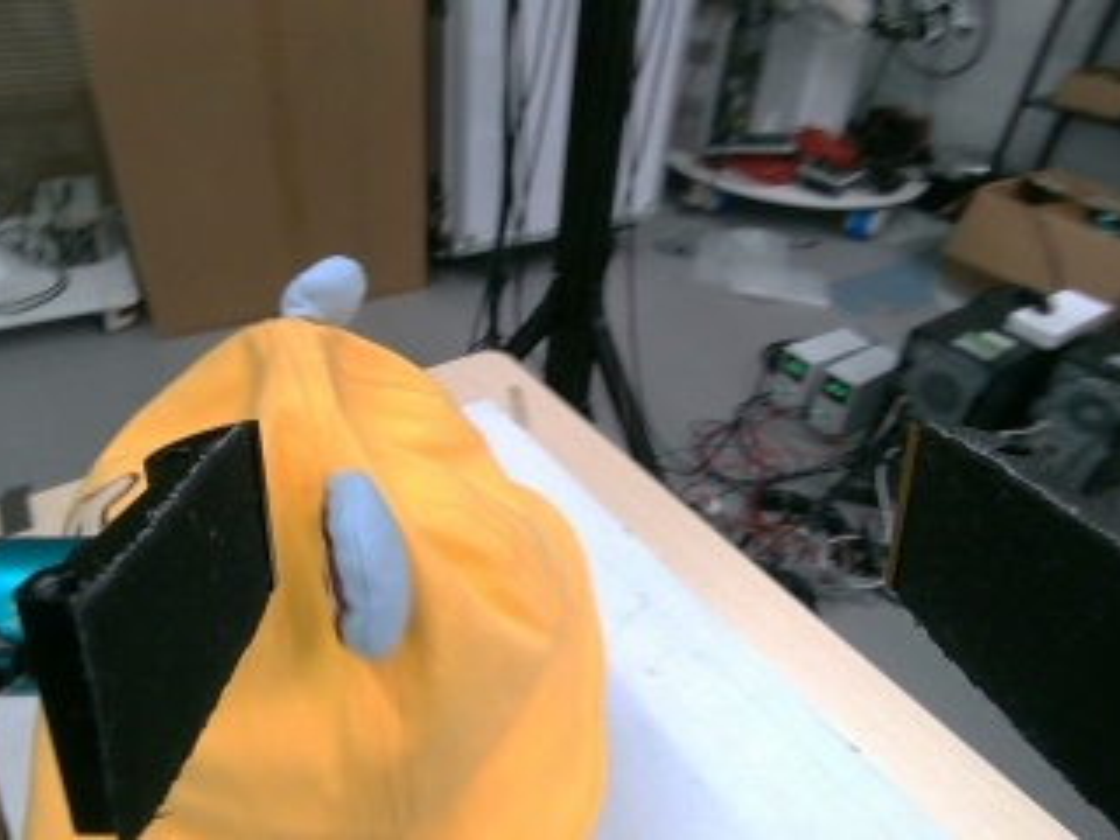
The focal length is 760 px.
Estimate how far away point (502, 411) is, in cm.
67.2
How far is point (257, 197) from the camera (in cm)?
189.0
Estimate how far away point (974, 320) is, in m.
1.46
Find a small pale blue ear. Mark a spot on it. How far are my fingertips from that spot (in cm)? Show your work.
Where the fingertips would meet: pixel (561, 463), depth ≈ 11.2 cm
Small pale blue ear: pixel (369, 568), depth ≈ 16.2 cm
Ahead = object depth − fingertip depth = 16.2 − 11.2 = 5.0 cm
Right of the fingertips ≈ -3.7 cm
Down from the fingertips ≈ 2.5 cm
Straight-line distance = √(ahead² + right² + down²) = √(5.0² + (-3.7)² + 2.5²) = 6.7 cm
